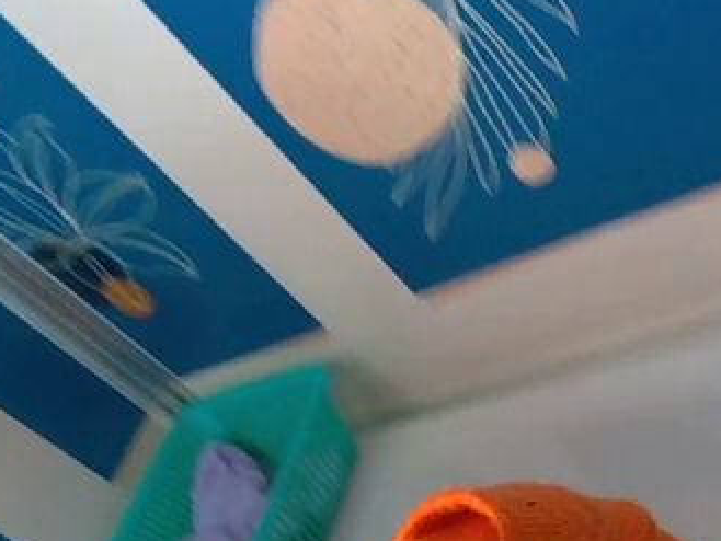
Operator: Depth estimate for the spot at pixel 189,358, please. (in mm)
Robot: I'd estimate 1039 millimeters.
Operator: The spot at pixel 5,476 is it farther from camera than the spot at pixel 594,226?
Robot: Yes
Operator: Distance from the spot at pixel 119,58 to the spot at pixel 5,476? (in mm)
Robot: Around 460 millimeters, point to point.
